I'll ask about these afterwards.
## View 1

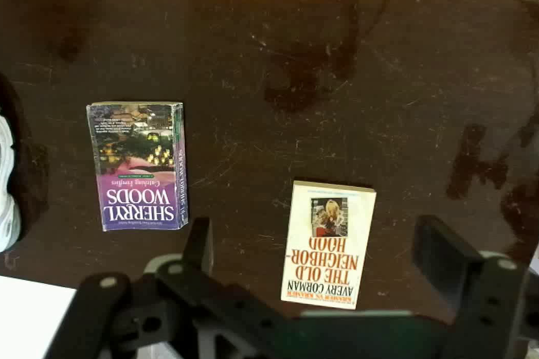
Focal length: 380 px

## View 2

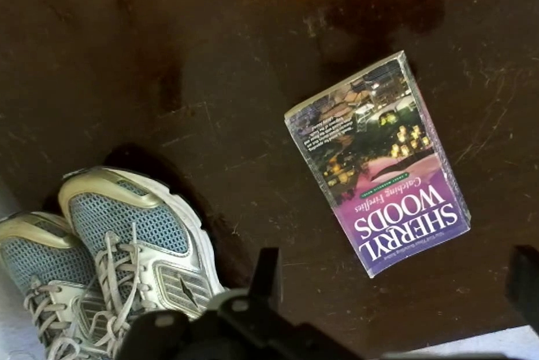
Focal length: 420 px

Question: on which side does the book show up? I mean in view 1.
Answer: left

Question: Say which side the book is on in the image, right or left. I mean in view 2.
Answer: right

